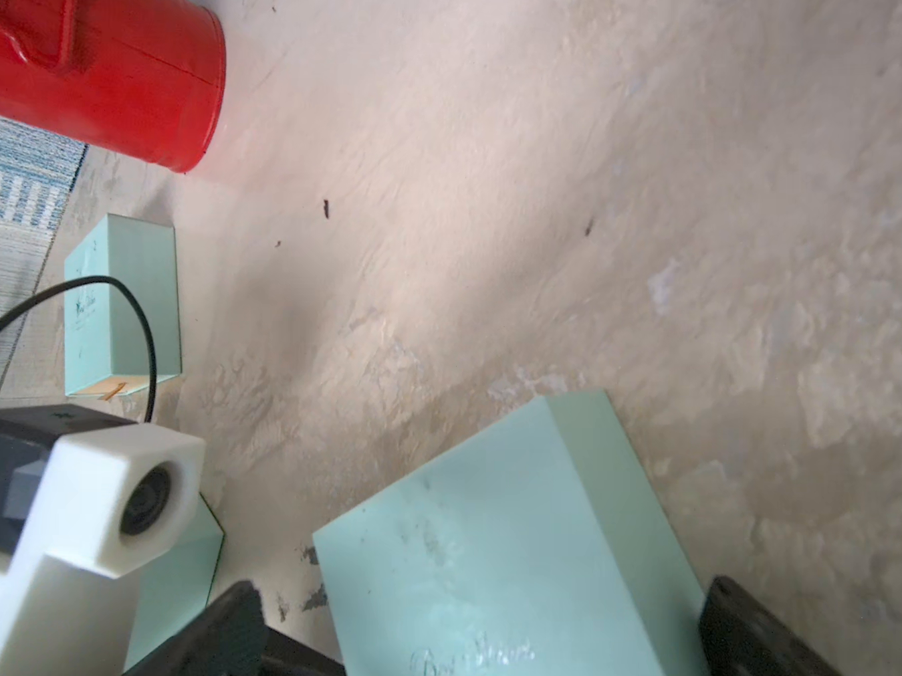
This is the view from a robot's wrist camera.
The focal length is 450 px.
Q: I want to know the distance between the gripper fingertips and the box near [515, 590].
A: 0.9 centimeters.
